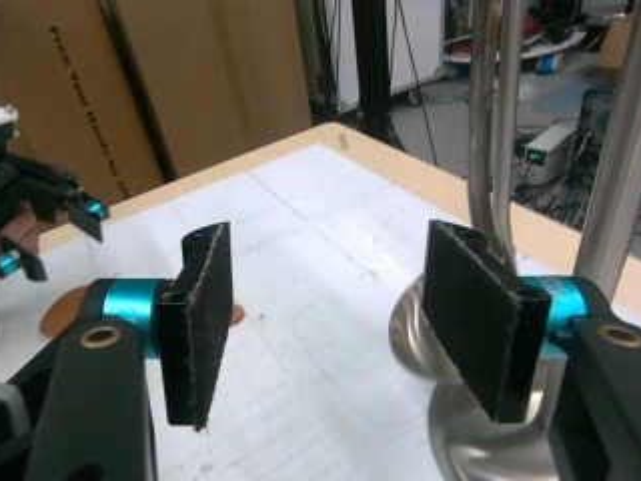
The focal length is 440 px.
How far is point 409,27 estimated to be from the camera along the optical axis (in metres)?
2.323

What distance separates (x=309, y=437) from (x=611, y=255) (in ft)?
0.722

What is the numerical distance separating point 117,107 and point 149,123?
0.201 m

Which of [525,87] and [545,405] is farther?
[525,87]

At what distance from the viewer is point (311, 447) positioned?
304 millimetres

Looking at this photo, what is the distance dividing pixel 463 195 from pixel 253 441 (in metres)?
0.392

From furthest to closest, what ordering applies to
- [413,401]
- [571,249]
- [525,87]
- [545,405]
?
[525,87]
[571,249]
[413,401]
[545,405]

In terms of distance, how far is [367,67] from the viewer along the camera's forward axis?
4.859 ft

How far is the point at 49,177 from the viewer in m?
0.355

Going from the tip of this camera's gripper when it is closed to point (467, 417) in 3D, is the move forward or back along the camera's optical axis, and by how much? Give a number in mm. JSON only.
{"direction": "forward", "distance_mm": 190}

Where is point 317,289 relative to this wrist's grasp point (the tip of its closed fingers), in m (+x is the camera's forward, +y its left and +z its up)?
(0.321, 0.004, -0.041)

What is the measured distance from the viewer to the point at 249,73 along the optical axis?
190.9 centimetres

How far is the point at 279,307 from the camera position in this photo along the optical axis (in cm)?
42.0

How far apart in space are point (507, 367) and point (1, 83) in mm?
1443

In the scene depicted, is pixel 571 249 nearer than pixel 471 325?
No

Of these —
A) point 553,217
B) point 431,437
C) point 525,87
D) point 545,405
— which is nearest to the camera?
point 545,405

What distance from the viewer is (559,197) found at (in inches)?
62.74

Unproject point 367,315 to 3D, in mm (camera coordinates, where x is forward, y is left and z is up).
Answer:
(398, -41, -68)

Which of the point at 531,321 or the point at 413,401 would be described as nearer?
the point at 531,321

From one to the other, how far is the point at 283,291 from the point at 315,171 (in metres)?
0.251

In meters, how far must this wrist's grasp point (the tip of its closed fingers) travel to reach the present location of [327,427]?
0.239

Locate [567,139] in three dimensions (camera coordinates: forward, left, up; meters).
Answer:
(1.649, -0.892, 0.368)

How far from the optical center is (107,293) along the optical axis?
0.245ft

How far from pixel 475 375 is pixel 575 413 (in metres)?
0.018

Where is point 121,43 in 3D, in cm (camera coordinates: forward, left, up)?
(164.5, 78.7, 77.9)

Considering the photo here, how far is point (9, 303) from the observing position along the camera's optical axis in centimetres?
48.0

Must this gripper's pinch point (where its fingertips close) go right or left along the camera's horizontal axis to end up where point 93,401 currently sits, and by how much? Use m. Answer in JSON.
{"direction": "left", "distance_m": 0.028}
